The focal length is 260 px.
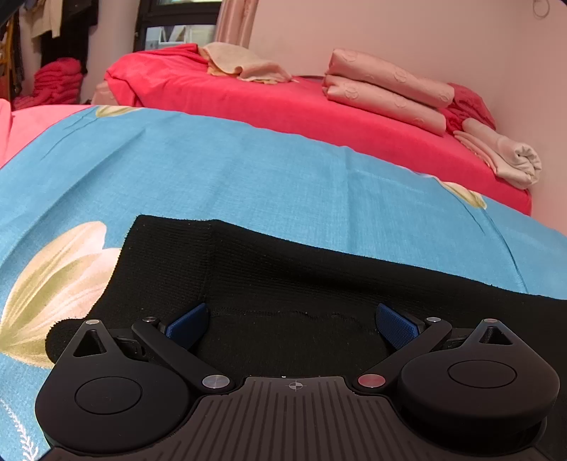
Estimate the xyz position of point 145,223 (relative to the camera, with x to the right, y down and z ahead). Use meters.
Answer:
(-0.097, -0.010, 0.154)

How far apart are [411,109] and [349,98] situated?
0.240 meters

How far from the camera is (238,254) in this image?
0.499 feet

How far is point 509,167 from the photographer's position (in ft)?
2.328

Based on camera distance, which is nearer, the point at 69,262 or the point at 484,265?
the point at 69,262

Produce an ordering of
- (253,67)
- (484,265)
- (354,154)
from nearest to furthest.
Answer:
(484,265) → (354,154) → (253,67)

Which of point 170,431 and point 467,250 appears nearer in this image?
point 170,431

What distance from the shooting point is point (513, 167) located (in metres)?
0.706

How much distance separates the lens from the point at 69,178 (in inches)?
7.27

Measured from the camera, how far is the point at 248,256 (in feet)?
0.501

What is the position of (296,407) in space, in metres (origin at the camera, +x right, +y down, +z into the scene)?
(0.001, 0.040, 0.053)

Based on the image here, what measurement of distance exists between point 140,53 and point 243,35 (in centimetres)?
61.0

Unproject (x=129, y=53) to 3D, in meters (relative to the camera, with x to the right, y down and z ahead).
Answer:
(-1.170, -1.326, 1.253)

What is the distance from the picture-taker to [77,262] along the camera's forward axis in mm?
142

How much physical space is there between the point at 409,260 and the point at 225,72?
959 mm

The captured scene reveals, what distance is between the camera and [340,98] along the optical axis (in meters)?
0.762

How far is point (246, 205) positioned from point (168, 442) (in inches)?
8.06

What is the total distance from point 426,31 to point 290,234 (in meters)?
1.493

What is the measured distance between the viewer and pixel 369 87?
761 mm

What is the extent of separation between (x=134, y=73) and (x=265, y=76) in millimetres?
507

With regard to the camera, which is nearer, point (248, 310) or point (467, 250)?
point (248, 310)

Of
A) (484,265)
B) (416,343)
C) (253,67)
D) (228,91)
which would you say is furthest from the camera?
(253,67)

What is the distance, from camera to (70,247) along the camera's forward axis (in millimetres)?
147
